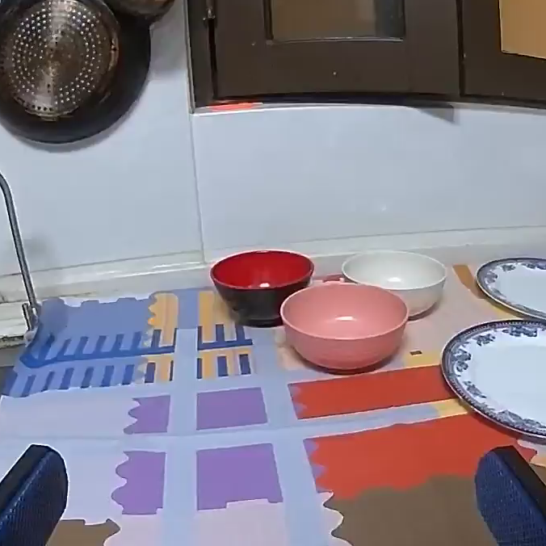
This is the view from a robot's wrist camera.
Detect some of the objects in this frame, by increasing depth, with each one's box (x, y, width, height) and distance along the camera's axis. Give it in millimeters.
pink bowl: [280, 282, 128, 89]; 530 mm
red and black bowl: [211, 250, 103, 76]; 616 mm
white bowl: [342, 251, 104, 66]; 618 mm

